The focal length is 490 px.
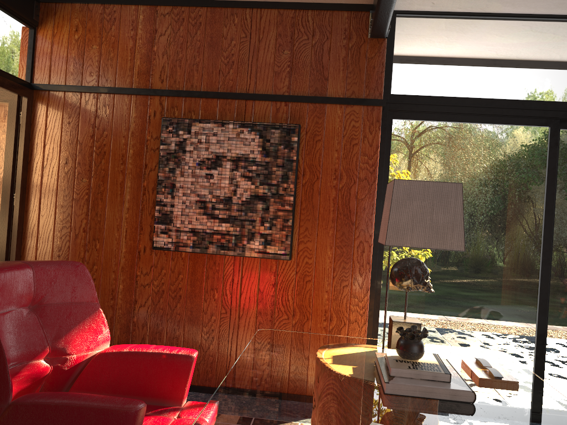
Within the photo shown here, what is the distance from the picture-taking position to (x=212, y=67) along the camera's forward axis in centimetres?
325

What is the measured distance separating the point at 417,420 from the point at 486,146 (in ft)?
7.32

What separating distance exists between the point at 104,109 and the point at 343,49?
164cm

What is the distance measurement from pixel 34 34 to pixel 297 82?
1846 mm

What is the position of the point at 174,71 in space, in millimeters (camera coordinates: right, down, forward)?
(-725, -939, 3273)

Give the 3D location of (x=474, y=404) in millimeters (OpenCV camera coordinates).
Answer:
(599, 601, 1537)

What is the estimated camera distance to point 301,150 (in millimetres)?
3178

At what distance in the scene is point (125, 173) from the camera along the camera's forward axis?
3.30 m

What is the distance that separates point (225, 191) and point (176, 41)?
1.07 meters

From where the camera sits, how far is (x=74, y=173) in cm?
333

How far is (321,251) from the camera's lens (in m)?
3.15

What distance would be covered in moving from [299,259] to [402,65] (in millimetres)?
1438

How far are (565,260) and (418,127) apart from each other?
4.11 ft

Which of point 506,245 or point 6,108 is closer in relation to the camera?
point 506,245

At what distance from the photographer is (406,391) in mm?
1565

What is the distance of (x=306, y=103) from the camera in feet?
10.4

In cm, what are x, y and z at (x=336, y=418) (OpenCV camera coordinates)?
(15, 57, 135)

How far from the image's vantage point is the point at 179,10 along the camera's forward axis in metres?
3.28

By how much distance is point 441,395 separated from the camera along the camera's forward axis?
5.10ft

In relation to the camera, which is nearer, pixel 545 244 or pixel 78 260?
pixel 545 244
